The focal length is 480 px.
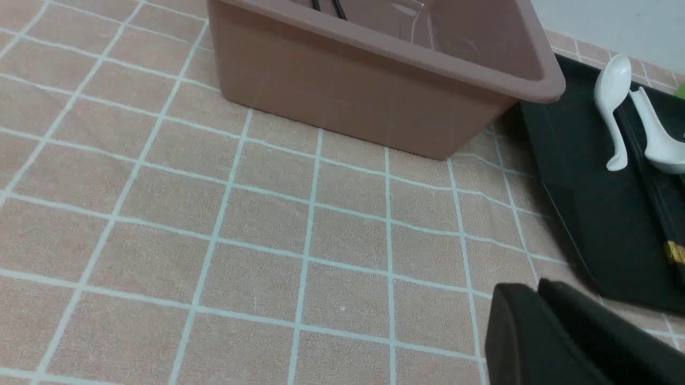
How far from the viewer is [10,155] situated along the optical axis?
9.29 inches

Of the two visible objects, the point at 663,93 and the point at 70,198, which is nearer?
the point at 70,198

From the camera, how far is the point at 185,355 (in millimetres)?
201

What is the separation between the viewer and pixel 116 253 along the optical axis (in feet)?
0.725

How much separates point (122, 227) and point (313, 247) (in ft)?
0.307

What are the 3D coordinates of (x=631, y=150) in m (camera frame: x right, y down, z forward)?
(0.248, -0.042, 0.421)

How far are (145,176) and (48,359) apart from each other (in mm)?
101

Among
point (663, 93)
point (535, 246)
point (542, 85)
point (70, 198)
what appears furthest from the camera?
point (663, 93)

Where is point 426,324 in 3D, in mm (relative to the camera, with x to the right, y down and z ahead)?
(42, 65, 250)

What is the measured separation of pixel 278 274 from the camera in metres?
0.240

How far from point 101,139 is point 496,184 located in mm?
255

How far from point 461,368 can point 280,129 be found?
0.177m

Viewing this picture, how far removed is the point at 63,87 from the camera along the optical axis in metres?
0.275

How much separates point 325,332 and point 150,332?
0.077 m

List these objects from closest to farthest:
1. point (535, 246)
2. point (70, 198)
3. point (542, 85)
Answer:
point (70, 198)
point (542, 85)
point (535, 246)

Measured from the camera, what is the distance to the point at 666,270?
0.336 m

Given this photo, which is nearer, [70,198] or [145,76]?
[70,198]

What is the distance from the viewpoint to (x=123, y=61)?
306 mm

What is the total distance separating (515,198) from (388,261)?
127 millimetres

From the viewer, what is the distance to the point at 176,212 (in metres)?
0.246

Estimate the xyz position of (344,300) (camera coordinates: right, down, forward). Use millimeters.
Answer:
(0, 51, 243)

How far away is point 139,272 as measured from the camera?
21.8 centimetres

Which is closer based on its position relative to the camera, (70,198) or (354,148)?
(70,198)
